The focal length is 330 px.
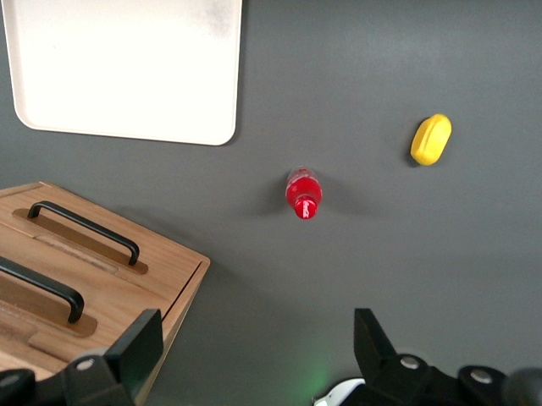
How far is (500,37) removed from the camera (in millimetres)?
504

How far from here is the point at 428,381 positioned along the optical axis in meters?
0.089

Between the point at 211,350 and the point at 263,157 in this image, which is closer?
the point at 263,157

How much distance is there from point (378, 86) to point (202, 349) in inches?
23.72

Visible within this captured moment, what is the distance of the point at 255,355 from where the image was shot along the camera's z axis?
67.0 cm

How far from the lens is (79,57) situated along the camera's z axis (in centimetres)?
52.8

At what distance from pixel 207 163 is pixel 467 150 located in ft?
1.458

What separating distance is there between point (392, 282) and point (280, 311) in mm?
222

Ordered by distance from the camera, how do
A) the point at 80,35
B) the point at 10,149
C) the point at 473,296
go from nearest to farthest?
the point at 80,35, the point at 10,149, the point at 473,296

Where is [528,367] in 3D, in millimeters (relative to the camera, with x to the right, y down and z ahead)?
(513, 334, 657)

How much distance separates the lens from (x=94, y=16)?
511 mm

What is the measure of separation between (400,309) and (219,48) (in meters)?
0.575

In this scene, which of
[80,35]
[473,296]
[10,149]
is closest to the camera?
[80,35]

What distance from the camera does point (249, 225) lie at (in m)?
0.596

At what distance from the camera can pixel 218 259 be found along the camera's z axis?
2.019ft

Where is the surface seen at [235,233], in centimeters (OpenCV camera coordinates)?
(-7.2, 5.6, 60.1)

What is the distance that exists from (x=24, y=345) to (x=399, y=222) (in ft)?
1.794

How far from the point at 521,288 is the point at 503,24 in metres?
0.467

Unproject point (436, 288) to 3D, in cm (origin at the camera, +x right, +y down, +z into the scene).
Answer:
(30.7, 16.2, 61.7)

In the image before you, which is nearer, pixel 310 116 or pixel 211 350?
pixel 310 116

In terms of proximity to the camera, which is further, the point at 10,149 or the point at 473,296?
the point at 473,296

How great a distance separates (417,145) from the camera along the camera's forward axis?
20.56 inches

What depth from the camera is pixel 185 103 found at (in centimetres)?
54.1
